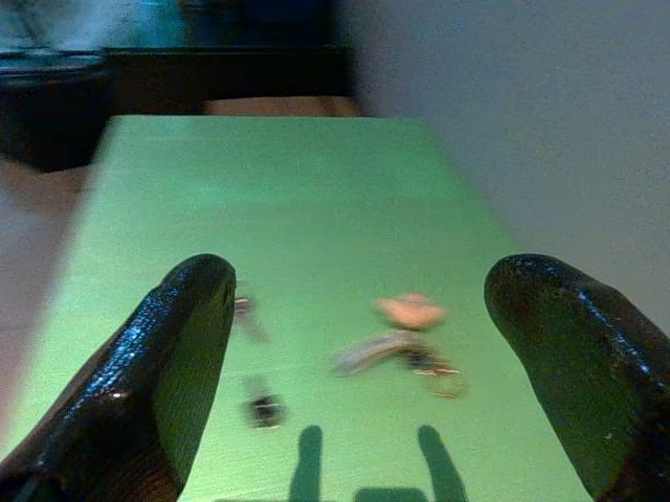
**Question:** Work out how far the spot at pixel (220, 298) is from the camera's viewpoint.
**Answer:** The camera is 91 millimetres from the spot at pixel (220, 298).

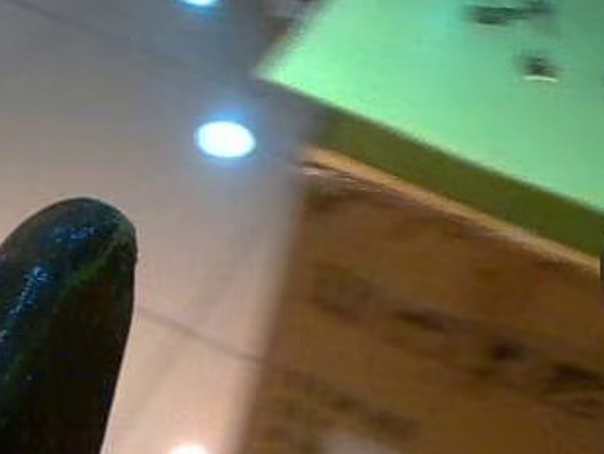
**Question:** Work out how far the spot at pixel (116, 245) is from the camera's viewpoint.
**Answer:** The camera is 92 millimetres from the spot at pixel (116, 245).

